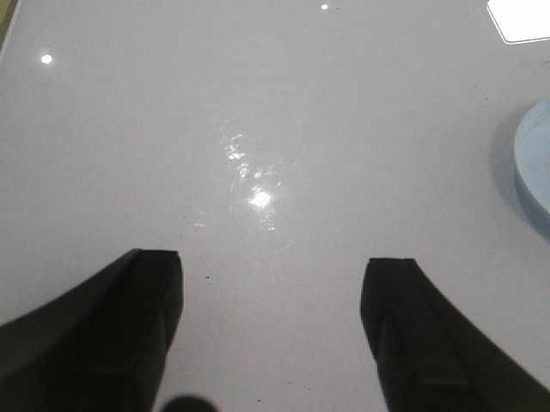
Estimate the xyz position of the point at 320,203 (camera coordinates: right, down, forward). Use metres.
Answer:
(0.044, 0.017, 0.419)

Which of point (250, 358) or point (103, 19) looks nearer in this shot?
point (250, 358)

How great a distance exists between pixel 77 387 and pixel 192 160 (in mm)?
399

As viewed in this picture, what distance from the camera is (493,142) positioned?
0.438 metres

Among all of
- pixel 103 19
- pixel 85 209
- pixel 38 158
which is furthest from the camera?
pixel 103 19

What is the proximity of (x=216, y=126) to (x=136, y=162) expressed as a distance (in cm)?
9.8

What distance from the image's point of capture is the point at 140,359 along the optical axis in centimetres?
7.6

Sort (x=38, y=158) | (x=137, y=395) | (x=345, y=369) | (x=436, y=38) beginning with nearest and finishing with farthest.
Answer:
(x=137, y=395)
(x=345, y=369)
(x=38, y=158)
(x=436, y=38)

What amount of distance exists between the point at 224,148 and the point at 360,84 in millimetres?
177

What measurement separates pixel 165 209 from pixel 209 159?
0.239 ft

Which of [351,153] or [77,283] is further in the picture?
[351,153]

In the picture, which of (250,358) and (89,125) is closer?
(250,358)

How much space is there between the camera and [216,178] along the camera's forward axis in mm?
446

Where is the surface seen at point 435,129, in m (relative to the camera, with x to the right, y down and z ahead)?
(0.171, -0.062, 0.454)

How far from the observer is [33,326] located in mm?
76

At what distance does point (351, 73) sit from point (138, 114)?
258mm

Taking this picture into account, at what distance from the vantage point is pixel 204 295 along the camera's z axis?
382 millimetres

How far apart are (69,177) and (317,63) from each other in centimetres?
31.6

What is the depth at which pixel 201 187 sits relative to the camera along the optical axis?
1.451 feet

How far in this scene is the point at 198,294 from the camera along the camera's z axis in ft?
1.255

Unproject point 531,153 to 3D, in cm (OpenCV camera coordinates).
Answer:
(25.5, -3.4, 42.5)

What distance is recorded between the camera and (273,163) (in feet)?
1.474

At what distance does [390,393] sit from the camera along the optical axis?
0.087m
